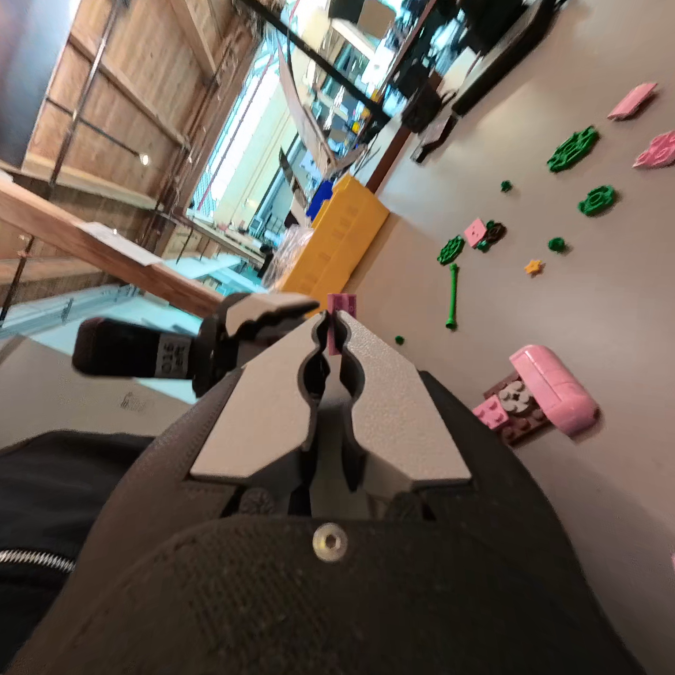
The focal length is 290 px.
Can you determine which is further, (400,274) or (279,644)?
(400,274)

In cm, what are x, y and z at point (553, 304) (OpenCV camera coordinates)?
(11.5, -1.8, 16.0)

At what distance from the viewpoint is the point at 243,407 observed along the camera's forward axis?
3.15 inches

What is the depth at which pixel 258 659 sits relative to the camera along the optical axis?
0.038 meters

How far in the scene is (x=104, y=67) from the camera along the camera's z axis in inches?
115.49

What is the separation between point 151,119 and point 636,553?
5.861 meters

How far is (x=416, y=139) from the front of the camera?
0.657 m

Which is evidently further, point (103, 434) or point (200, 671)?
point (103, 434)

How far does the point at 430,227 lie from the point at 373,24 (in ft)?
9.323

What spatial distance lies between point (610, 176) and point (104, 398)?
13.526ft

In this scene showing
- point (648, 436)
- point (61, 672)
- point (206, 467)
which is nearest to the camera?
point (61, 672)

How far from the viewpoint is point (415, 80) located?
0.607 m

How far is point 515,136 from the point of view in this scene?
285mm

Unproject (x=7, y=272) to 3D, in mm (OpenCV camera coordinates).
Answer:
(-3620, -713, 3147)

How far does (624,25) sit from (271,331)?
1.141ft

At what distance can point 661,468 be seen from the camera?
3.83 inches

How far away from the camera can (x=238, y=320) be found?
216 millimetres

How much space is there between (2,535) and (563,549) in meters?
0.343

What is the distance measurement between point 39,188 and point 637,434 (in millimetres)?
4639

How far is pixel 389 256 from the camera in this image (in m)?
0.428

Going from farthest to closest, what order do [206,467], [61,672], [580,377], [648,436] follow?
1. [580,377]
2. [648,436]
3. [206,467]
4. [61,672]

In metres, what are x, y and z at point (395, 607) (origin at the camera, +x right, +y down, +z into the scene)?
(0.008, 0.039, 0.043)

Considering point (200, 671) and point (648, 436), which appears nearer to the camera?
point (200, 671)
